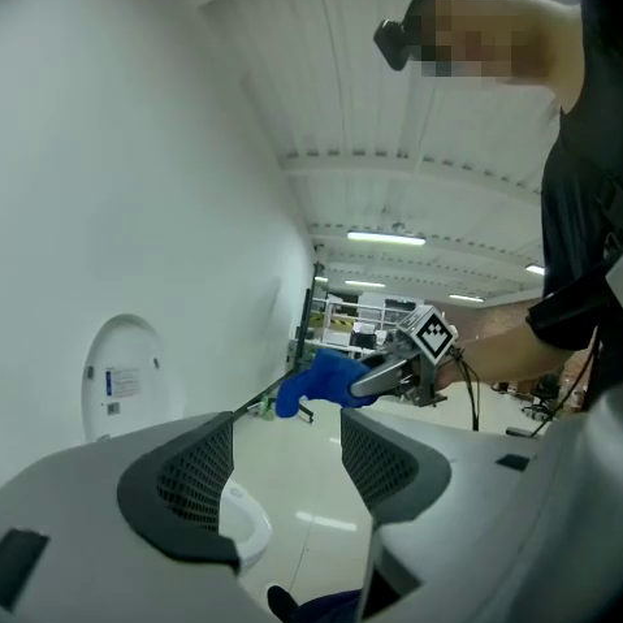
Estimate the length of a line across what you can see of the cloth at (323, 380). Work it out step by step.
Real span ≈ 8.4 cm
Opposite edges: (319, 349), (326, 400)
Span in the image = √((326 - 319)² + (400 - 349)²) = 51 px
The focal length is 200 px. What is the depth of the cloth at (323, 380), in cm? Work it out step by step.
Depth = focal length · real span / span in the image = 200 · 8.4 / 51 = 32.9 cm
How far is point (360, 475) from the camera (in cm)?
7.3
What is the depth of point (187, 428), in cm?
6.7
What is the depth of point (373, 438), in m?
0.07
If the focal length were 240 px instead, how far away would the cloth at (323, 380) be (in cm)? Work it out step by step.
Depth = focal length · real span / span in the image = 240 · 8.4 / 51 = 39.5 cm
